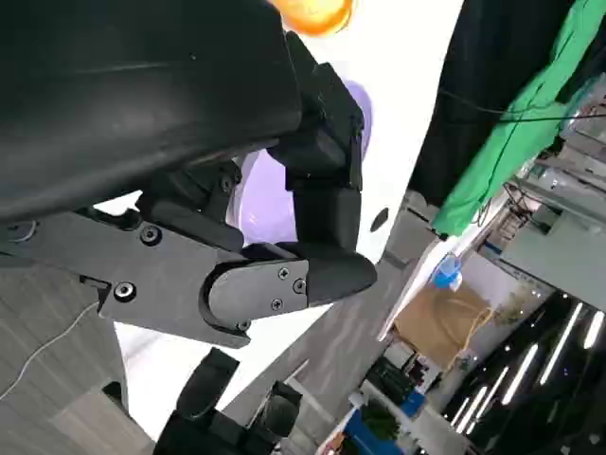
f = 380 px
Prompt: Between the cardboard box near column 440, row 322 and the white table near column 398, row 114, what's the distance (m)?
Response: approx 0.98 meters

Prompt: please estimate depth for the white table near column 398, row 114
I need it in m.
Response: Somewhere near 0.53 meters.

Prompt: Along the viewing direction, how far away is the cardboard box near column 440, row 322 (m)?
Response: 1.30 meters, roughly.

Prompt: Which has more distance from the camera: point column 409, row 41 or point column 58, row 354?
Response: Point column 58, row 354, I'd say.

